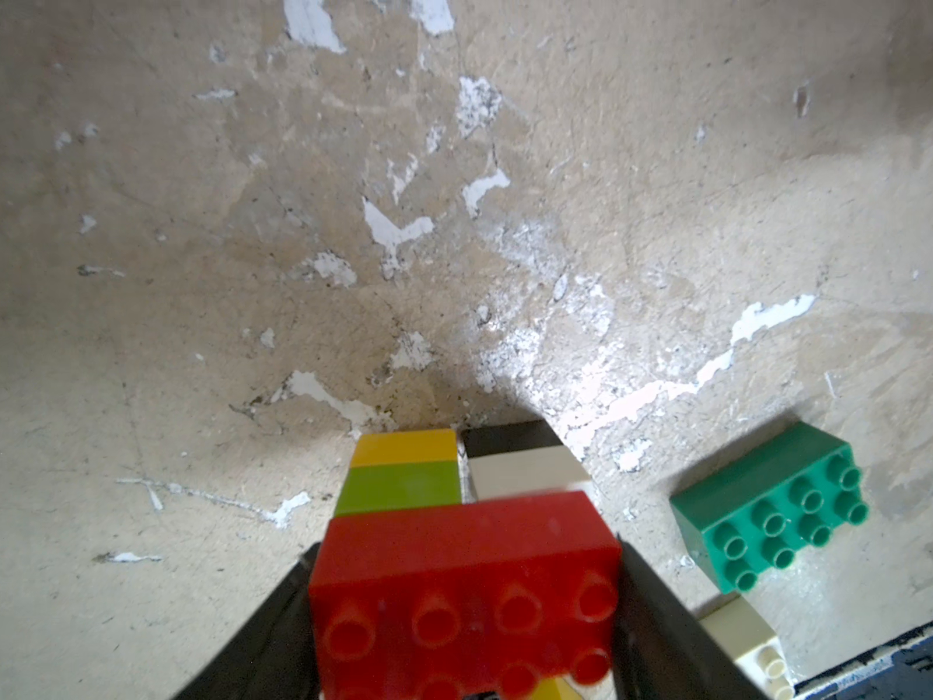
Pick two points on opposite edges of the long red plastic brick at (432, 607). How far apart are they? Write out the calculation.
Actual size ~ 5.8 cm
Opposite edges: (313, 620), (616, 587)
Apparent size = sqrt((616 - 313)**2 + (620 - 587)**2) = 305 px
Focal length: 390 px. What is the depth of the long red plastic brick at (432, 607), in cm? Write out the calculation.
Distance = focal length * actual size / apparent size = 390 * 5.8 / 305 = 7.4 cm
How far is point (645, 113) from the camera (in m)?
0.125
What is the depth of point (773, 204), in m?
0.138
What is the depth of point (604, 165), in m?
0.126
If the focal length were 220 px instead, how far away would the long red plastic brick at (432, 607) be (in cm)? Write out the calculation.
Distance = focal length * actual size / apparent size = 220 * 5.8 / 305 = 4.2 cm
